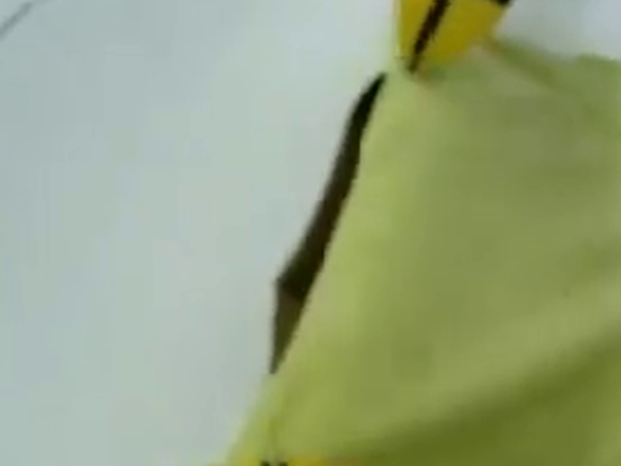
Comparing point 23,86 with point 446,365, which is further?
point 23,86

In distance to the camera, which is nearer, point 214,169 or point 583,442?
point 583,442

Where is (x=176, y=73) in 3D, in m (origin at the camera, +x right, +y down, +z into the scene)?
(-0.064, -0.079, 0.220)

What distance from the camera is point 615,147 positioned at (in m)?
0.20

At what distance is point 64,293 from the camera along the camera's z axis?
157 millimetres

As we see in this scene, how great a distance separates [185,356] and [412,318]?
76 mm

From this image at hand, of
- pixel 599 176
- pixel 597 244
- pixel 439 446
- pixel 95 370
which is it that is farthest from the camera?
pixel 599 176

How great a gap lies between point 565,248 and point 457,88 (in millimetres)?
87

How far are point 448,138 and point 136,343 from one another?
143 millimetres

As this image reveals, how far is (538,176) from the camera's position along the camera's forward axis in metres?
0.18

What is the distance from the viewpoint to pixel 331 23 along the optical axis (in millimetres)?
258

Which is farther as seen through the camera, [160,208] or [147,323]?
[160,208]

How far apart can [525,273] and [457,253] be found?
2.7cm

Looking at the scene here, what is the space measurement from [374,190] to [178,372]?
94 millimetres

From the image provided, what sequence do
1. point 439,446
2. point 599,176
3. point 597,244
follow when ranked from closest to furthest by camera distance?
point 439,446
point 597,244
point 599,176

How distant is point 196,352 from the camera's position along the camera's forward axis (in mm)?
156

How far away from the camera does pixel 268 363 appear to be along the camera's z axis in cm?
15.6

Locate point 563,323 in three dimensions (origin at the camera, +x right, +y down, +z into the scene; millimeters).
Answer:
(89, 30, 149)

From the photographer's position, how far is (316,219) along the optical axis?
184 millimetres

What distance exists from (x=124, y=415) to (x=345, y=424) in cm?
7.2

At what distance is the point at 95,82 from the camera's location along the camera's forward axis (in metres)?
0.21

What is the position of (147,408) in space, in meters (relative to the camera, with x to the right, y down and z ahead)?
(-0.053, 0.057, 0.143)

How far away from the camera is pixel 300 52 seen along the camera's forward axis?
0.785 feet
